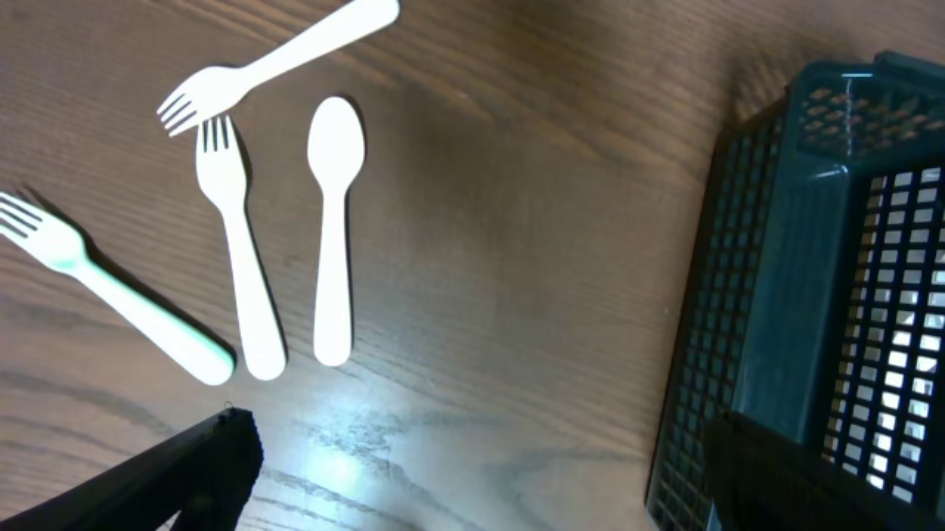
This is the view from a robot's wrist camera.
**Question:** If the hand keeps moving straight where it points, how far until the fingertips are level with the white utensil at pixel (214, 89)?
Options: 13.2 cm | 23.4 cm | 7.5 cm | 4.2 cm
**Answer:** 23.4 cm

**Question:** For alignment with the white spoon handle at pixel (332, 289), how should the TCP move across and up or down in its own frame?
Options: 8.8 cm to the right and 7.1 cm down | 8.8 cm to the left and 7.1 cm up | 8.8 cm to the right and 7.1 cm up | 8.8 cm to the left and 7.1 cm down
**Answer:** 8.8 cm to the left and 7.1 cm down

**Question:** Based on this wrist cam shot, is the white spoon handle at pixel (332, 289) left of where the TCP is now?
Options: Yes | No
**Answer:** Yes

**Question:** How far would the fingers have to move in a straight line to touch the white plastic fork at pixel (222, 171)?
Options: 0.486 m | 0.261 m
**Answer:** 0.261 m

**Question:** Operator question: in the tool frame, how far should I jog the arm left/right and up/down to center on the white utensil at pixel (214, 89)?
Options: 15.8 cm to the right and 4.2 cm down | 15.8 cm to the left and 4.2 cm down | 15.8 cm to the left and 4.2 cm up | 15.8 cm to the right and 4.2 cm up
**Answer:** 15.8 cm to the left and 4.2 cm up

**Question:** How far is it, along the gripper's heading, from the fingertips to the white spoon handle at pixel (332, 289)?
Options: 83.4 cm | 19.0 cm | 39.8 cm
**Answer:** 19.0 cm

